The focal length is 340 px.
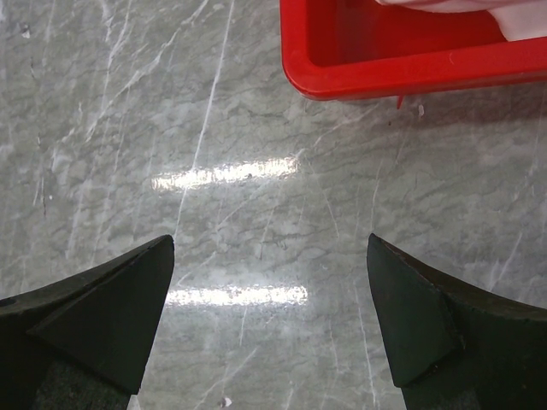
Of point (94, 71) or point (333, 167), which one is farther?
point (94, 71)

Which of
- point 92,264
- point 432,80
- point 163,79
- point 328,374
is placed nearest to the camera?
point 432,80

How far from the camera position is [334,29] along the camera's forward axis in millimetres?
230

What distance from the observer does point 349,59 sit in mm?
232

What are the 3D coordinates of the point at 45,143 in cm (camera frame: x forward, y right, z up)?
(31.5, -22.2, 5.7)

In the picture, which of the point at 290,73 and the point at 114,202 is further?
the point at 114,202

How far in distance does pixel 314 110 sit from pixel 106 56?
0.642 feet

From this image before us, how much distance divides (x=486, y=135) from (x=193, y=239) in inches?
8.78

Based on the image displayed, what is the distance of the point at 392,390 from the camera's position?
9.10 inches

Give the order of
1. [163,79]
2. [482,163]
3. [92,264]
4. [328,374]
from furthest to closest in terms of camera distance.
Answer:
1. [92,264]
2. [163,79]
3. [328,374]
4. [482,163]

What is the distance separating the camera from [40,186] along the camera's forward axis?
1.041ft

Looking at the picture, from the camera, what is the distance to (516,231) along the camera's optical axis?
20.9 cm

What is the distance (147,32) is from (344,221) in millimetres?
228

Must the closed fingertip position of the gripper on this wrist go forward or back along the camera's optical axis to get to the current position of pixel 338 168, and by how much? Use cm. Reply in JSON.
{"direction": "forward", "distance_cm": 9.0}

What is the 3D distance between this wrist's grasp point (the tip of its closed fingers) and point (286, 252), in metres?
0.10

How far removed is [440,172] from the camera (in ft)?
0.72

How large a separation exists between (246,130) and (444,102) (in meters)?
0.14

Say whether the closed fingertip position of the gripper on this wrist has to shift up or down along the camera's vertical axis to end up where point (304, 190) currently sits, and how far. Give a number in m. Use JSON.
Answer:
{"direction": "up", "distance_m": 0.028}

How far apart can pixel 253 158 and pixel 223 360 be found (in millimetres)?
162

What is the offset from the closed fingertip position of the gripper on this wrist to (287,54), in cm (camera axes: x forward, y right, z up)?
(1.6, 0.9, 9.2)

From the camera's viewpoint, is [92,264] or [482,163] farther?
[92,264]

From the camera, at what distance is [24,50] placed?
320 mm

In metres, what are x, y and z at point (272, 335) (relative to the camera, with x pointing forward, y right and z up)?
(0.255, -0.006, -0.100)

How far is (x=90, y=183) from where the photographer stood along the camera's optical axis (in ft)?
0.99

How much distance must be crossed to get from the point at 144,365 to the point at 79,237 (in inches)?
9.14

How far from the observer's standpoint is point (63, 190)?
309 millimetres

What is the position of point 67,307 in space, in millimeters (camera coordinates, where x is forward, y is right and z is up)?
(76, -49, -24)
